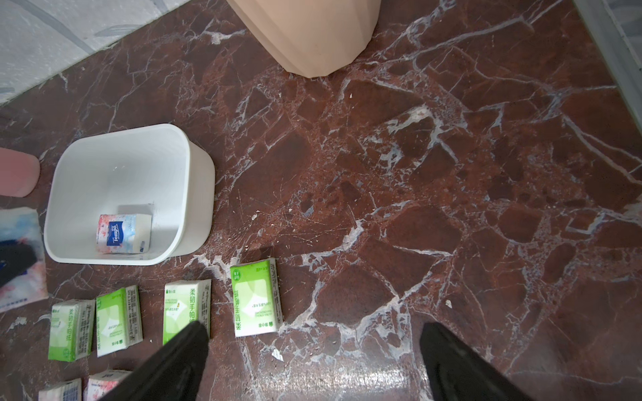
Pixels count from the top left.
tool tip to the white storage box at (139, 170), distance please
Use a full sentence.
Right now, the white storage box at (139, 170) is 0.410 m from the gripper tips.
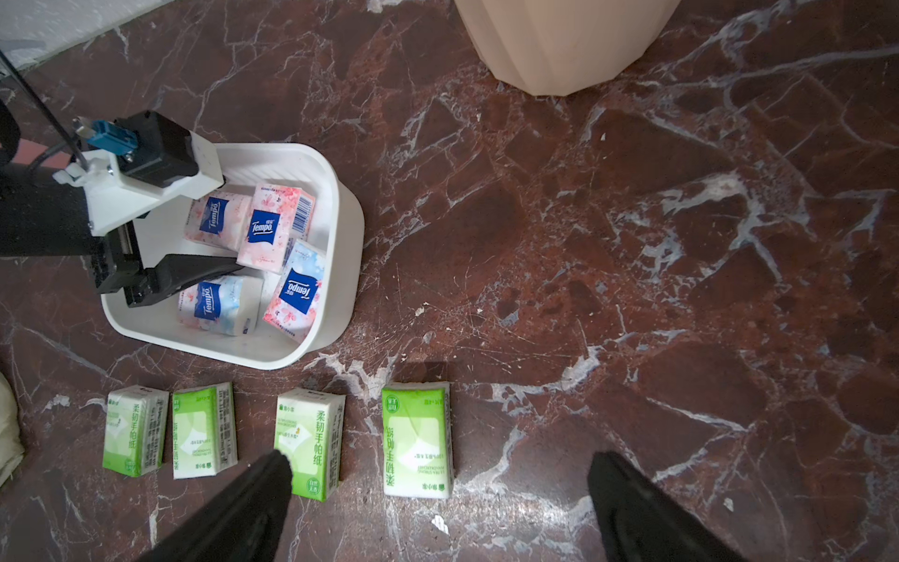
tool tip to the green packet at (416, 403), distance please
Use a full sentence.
Right now, the green packet at (416, 403) is 0.149 m from the gripper tips.
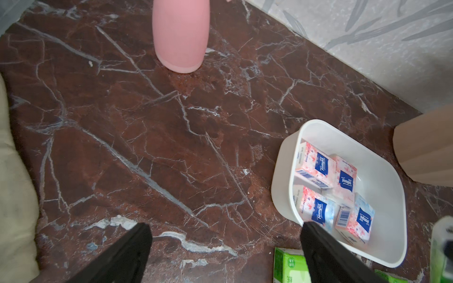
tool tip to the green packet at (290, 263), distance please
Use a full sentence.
Right now, the green packet at (290, 263) is 0.200 m from the gripper tips.
